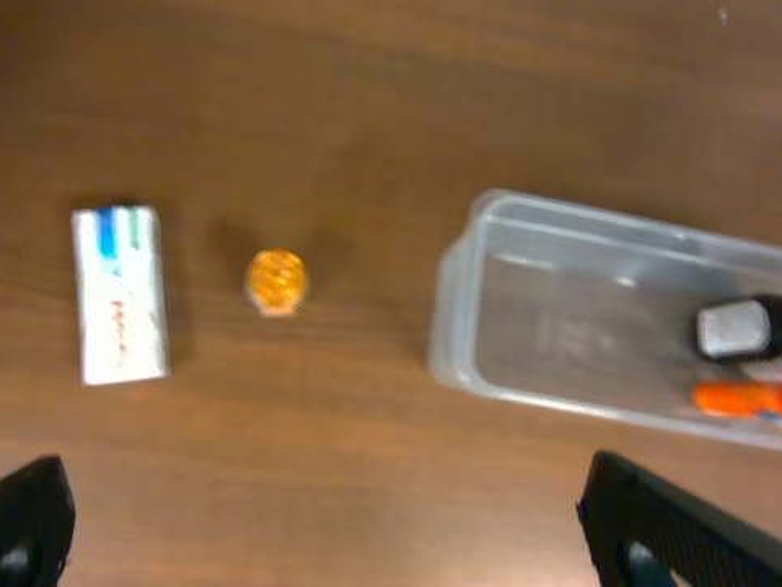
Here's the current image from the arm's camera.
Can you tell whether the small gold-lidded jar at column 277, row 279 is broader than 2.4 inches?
no
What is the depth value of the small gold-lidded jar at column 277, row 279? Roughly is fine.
36 centimetres
